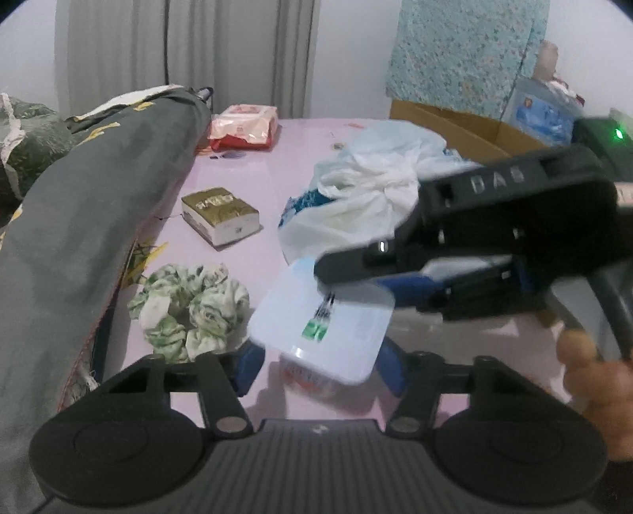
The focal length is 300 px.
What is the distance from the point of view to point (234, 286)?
18.1cm

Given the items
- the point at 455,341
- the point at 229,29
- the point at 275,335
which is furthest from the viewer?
the point at 229,29

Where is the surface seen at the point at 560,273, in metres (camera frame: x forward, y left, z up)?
(0.095, -0.103, -0.002)

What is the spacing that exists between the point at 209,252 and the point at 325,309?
15.8 cm

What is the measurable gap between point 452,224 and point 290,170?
1.132ft

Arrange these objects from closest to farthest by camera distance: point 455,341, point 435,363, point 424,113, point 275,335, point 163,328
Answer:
point 435,363
point 275,335
point 163,328
point 455,341
point 424,113

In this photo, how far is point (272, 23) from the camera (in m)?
1.598

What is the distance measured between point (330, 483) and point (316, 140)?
55.5cm

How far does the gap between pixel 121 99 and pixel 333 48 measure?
5.444 ft

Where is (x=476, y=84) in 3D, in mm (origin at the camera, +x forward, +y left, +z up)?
(1040, -745, 874)

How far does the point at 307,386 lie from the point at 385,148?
0.201 m

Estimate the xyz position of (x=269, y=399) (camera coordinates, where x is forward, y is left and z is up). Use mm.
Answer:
(158, 30, -77)

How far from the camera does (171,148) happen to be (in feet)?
1.084

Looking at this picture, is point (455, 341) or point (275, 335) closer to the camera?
point (275, 335)

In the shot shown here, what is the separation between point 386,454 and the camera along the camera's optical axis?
48mm

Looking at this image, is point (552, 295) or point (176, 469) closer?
point (176, 469)

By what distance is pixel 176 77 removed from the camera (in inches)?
68.35

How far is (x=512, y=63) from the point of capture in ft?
2.627

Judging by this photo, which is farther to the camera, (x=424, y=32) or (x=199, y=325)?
(x=424, y=32)

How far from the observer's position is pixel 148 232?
0.254 m

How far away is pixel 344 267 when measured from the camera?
13.3cm

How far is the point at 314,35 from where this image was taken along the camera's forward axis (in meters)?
1.586

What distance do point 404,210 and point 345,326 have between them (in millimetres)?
109
